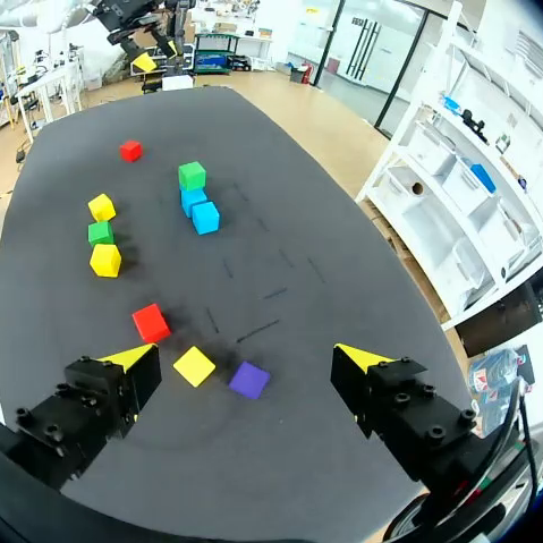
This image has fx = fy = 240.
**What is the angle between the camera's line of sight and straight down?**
33 degrees

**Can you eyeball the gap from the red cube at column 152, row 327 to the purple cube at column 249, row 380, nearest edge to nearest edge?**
79 millimetres

